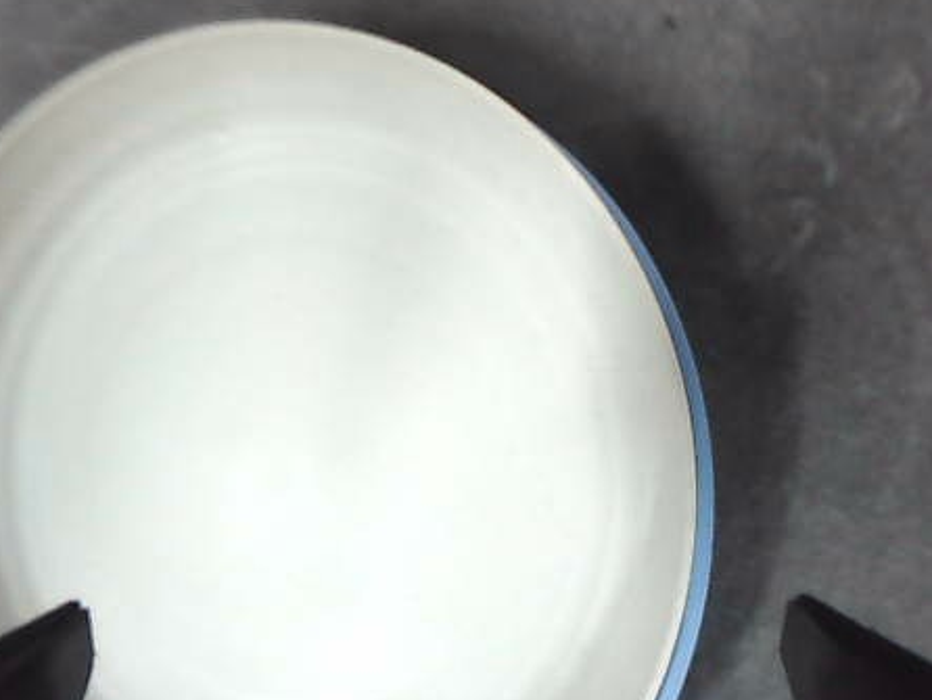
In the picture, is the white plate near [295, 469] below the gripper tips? No.
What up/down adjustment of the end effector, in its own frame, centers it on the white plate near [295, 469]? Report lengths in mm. It's 29 mm down in the gripper's frame.
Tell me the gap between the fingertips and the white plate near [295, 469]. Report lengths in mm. I estimate 120 mm.
